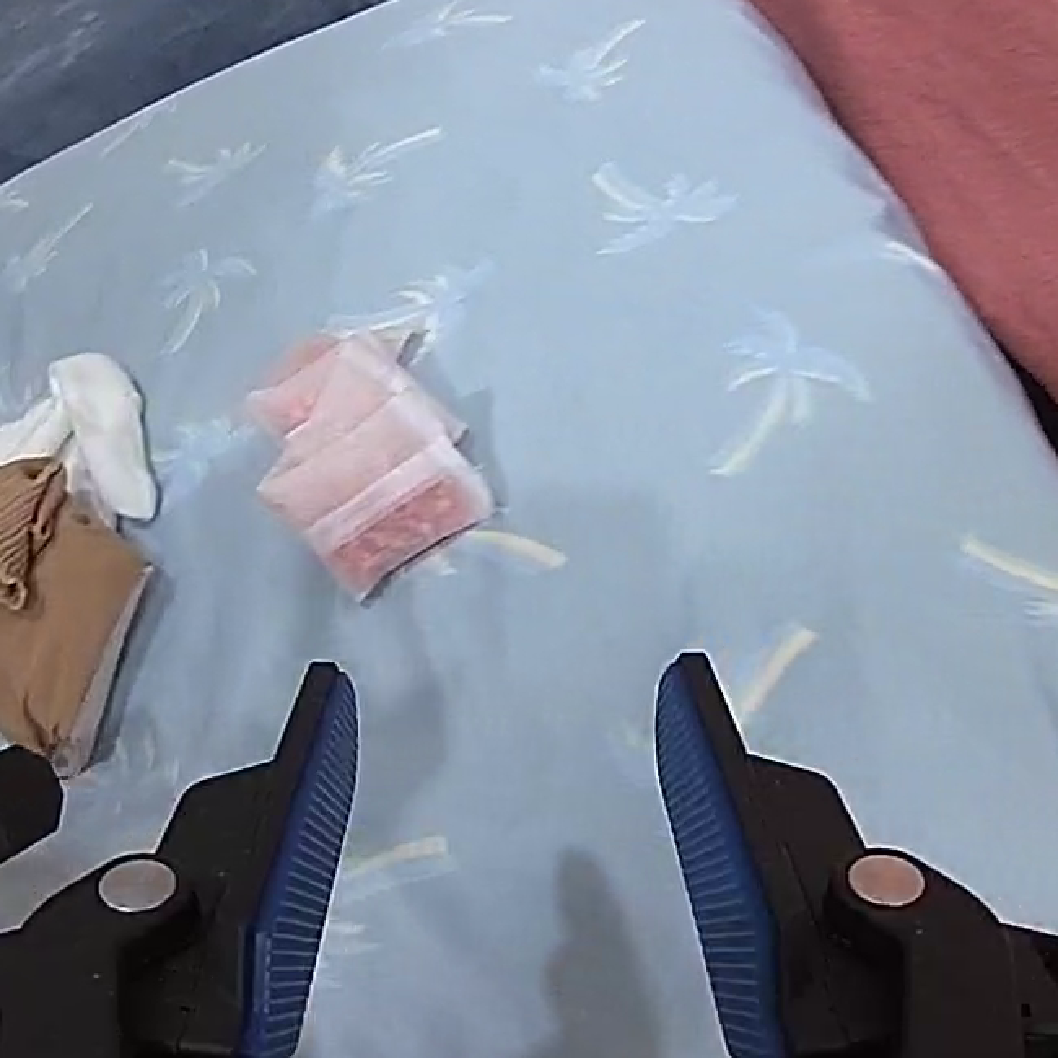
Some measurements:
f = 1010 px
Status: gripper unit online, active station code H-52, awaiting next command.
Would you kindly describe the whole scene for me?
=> A light blue cloth with a palm tree print covers most of the view, with a pinkish-red fabric at the upper right and a dark blue area at the upper left. A folded pink item lies left of centre, and a brown item with something white beside it sits at the left edge. Two black gripper fingers with ridged blue pads reach in from the bottom.
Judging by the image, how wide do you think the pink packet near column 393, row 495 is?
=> Somewhere near 5.0 centimetres.
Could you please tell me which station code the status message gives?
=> The active station code is H-52.
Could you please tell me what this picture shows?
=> It shows an open black and blue gripper over a light blue patterned fabric surface, with a folded pink item and a brown and white bundle lying on it.
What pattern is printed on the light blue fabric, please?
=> Palm trees
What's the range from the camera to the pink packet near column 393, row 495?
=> I'd estimate 25.1 centimetres.
